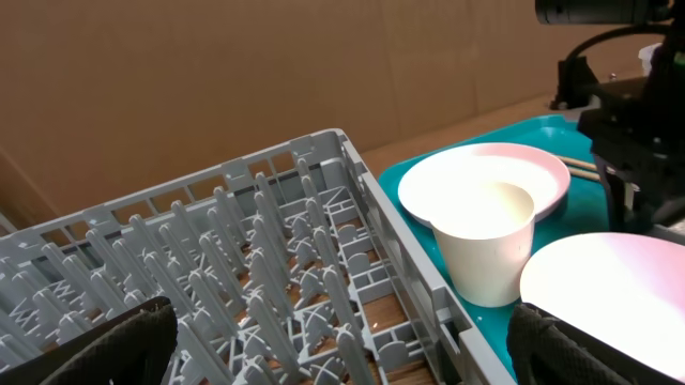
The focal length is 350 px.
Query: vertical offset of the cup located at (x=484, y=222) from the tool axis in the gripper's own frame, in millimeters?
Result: 73 mm down.
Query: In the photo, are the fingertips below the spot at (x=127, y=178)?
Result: Yes.
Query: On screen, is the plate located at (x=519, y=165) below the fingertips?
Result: No.
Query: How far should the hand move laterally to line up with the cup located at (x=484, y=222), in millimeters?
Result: 115 mm to the right.
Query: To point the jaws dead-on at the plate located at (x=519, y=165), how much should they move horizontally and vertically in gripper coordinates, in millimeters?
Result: 213 mm to the right; 82 mm down.
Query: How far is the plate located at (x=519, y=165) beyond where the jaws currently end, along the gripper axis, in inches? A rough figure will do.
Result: 13 in.
